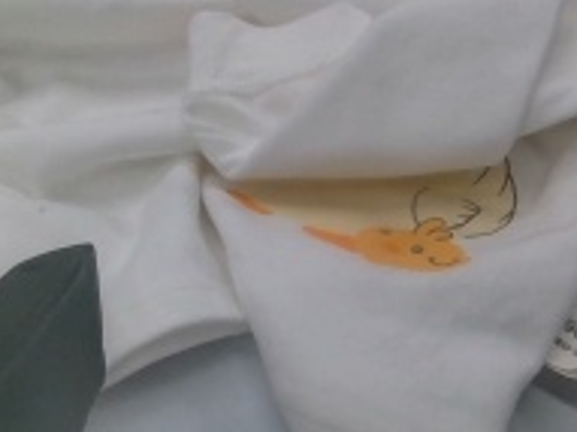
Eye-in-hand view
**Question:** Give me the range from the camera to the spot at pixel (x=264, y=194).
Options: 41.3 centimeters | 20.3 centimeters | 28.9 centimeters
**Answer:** 20.3 centimeters

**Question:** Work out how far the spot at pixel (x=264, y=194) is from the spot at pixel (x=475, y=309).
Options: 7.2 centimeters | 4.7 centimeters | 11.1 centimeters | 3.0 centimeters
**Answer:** 7.2 centimeters

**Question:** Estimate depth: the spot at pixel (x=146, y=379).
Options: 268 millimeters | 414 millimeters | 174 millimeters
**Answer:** 174 millimeters

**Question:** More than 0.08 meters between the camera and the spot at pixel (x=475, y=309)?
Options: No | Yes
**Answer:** Yes

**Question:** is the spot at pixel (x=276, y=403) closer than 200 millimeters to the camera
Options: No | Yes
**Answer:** Yes

